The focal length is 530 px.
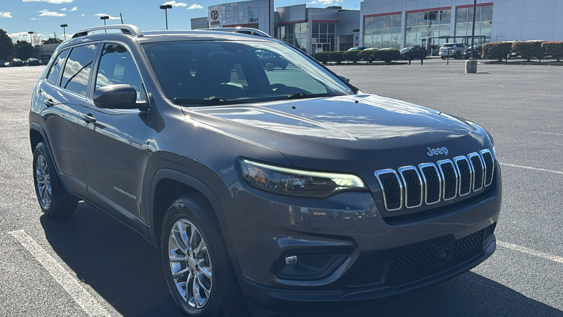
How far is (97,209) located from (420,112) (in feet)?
12.5

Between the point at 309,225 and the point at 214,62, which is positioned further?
the point at 214,62

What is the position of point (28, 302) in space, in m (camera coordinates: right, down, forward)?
(-1.74, 0.99, 3.59)

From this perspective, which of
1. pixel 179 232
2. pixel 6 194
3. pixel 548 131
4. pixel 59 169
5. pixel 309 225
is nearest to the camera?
pixel 309 225

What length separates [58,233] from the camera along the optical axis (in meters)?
5.03

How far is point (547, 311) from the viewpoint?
3.41 metres

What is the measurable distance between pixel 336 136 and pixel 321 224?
54 cm

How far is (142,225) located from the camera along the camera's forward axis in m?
3.69

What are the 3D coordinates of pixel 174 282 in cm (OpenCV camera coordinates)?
(-69, 80, 340)

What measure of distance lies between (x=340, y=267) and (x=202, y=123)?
119 cm

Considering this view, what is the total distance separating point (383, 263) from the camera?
8.93ft

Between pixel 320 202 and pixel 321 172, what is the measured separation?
158mm

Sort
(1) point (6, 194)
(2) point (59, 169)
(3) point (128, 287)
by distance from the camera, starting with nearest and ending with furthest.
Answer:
(3) point (128, 287), (2) point (59, 169), (1) point (6, 194)

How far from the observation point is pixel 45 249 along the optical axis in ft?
15.1

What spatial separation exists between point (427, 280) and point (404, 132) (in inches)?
32.9

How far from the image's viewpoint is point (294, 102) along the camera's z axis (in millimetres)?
3807

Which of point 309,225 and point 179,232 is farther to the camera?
point 179,232

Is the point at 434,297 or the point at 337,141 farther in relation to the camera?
the point at 434,297

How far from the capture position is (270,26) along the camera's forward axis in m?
46.9

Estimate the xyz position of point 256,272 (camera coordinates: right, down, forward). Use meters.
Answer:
(-0.13, 0.59, 2.73)

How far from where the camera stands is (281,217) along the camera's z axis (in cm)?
261

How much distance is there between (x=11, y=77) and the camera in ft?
142

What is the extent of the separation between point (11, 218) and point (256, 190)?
3913mm
